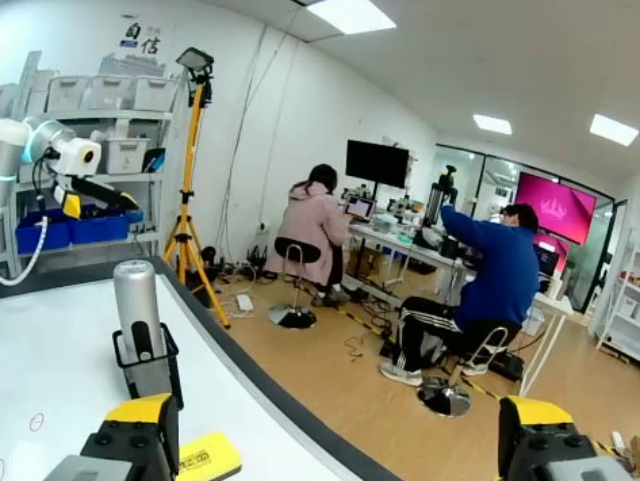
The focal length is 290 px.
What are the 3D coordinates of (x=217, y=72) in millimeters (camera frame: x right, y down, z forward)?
(-977, -1607, 2236)

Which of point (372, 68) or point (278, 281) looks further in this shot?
point (372, 68)

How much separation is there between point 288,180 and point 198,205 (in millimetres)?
1093

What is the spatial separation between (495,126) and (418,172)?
1791 mm

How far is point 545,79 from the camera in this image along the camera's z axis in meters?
1.85

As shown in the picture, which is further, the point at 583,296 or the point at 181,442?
the point at 583,296

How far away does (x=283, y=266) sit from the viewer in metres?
1.87

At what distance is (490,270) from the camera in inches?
45.98

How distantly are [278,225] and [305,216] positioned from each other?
1.45m

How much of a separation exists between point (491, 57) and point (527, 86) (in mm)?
605

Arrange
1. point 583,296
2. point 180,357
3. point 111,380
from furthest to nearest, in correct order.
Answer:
point 583,296
point 180,357
point 111,380

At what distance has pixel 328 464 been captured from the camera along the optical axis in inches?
10.25

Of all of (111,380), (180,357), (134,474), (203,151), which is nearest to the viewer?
(134,474)

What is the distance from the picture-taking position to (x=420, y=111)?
4500 millimetres

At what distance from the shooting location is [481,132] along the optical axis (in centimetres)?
439.6

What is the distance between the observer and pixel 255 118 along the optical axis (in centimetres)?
267.5

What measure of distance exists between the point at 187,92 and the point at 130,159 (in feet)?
3.14

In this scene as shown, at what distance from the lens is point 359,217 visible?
233.8 centimetres

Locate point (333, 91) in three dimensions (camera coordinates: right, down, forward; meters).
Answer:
(0.141, -1.899, 3.273)

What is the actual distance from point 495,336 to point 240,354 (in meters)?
1.25

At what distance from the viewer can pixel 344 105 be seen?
346.8 centimetres

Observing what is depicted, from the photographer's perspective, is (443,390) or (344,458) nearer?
(344,458)

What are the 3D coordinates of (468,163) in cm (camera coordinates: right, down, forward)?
(287.8, -160.7, 494.8)
